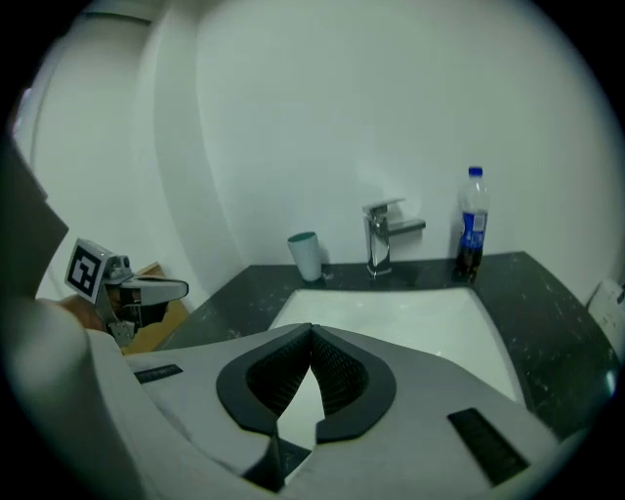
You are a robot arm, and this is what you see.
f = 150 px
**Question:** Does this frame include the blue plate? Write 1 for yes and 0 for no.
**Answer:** 0

**Question:** Give the pixel coordinates of the sink. Write 'absent' for anything that's not in the picture.
**Answer:** (410, 313)

